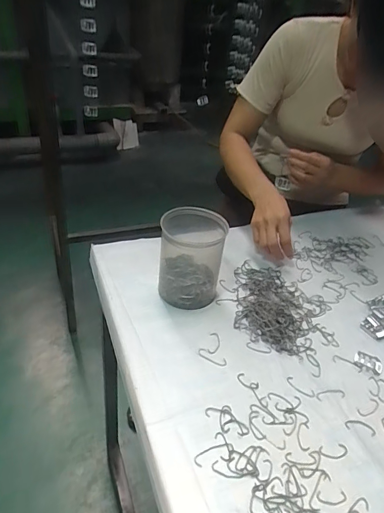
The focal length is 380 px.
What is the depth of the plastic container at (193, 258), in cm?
63.5
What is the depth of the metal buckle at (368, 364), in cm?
57.0
